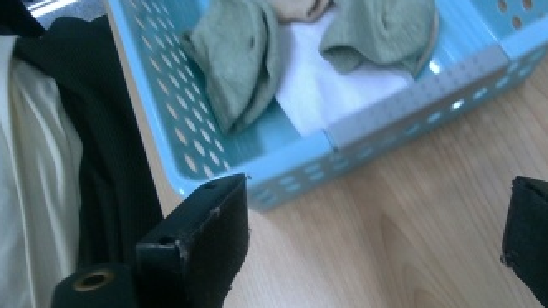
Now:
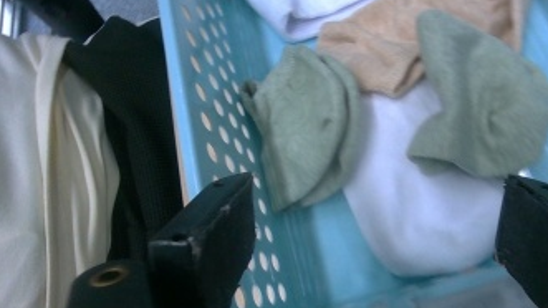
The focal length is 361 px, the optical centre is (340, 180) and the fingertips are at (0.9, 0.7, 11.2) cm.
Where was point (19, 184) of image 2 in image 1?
out of view
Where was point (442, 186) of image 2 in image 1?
[357, 81]
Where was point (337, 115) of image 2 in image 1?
[259, 31]
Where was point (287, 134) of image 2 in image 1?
[224, 65]
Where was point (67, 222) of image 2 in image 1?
[35, 179]
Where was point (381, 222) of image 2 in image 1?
[310, 115]
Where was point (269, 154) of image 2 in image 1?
[212, 86]
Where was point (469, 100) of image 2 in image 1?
[366, 7]
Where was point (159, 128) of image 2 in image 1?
[114, 98]
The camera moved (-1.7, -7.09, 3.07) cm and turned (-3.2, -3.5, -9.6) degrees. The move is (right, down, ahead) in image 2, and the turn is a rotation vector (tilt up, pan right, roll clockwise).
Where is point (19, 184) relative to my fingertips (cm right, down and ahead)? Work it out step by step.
Same point in image 1: out of view, so can't triangulate
Estimated depth: about 20.4 cm
Right of the camera: about -18.4 cm
Down from the camera: about 0.3 cm
From the fingertips = (right, down, depth) - fingertips = (-18.4, 0.3, 20.4) - (0.9, 0.7, 11.2) = (-19.3, -0.4, 9.2) cm
Between the fingers? no
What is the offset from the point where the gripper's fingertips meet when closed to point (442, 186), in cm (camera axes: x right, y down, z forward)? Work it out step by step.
Same point in image 1: (357, 81)
Lens distortion: small
Without the rotation = (357, 81) rotated by (3.2, 3.5, 9.6) degrees = (398, 65)
Shift in y = 65 - 186 = -121 px
Pixels from centre = 65 - 180 = -115 px
Depth = (focal length * move down - pixels from centre * move ahead) / shift = (361 * (-7.09) - (-115) * 3.07) / (-121) = (-2559.49 - (-353.05)) / (-121) = -2206.44 / (-121) = 18.2 cm
Right of the camera = (x - centre x) * depth / focal length = (442 - 340) * 18.2 / 361 = 5.1 cm
Down from the camera = (y - centre y) * depth / focal length = (186 - 180) * 18.2 / 361 = 0.3 cm
From the fingertips = (right, down, depth) - fingertips = (5.1, 0.3, 18.2) - (0.9, 0.7, 11.2) = (4.2, -0.4, 7.0) cm
Between the fingers? no
